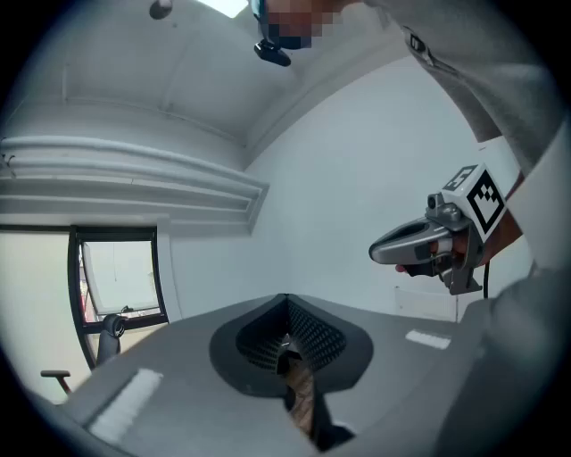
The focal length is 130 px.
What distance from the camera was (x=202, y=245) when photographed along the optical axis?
1202mm

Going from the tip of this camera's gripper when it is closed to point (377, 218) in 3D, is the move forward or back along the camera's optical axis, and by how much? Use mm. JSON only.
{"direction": "forward", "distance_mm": 708}

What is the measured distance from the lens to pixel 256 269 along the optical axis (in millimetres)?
1594

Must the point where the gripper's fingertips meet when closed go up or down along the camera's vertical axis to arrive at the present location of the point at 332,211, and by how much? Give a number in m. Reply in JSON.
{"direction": "up", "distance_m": 0.182}

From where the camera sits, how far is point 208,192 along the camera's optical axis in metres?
1.309

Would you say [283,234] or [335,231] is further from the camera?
[283,234]

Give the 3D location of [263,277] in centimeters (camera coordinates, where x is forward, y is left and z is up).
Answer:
(152.1, 25.0, -57.6)

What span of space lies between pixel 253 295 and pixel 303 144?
1.715 metres

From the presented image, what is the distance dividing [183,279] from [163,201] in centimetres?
75.7

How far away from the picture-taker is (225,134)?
162.4cm

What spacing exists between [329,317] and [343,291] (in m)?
1.086

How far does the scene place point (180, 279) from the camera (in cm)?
95.8

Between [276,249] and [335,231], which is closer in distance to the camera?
[335,231]

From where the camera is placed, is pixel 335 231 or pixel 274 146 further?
pixel 274 146

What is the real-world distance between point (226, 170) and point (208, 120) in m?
1.137

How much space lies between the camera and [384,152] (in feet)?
2.496

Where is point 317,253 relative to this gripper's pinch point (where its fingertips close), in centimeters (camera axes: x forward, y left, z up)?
(100.1, -26.5, -16.4)

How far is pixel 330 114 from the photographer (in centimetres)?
100.3

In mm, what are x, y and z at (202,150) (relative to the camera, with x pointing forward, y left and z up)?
(1316, 978, 923)

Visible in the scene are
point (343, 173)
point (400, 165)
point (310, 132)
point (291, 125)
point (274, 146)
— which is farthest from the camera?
point (274, 146)

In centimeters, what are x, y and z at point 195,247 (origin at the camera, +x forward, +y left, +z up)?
(115.0, 85.4, -18.7)

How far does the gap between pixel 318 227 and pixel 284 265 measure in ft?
1.774

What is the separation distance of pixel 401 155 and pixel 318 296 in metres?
1.273

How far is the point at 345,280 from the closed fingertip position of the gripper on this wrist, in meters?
1.024

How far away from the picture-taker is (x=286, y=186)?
1.322m

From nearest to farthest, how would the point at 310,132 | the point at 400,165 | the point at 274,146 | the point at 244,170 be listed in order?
the point at 400,165, the point at 310,132, the point at 274,146, the point at 244,170

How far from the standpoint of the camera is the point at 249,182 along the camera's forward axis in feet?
4.321
